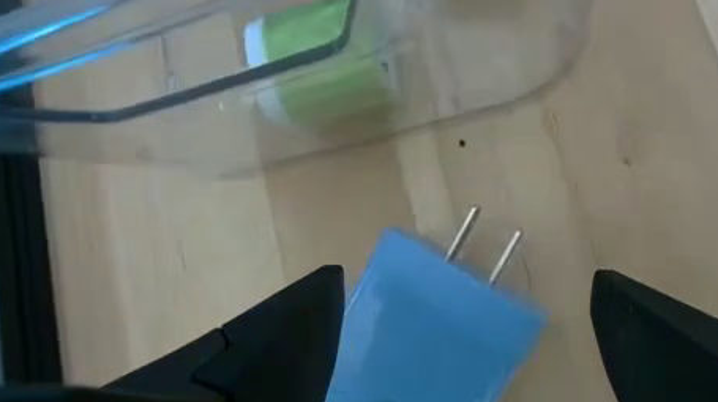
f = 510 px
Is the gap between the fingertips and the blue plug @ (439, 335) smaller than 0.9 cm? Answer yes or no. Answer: No.
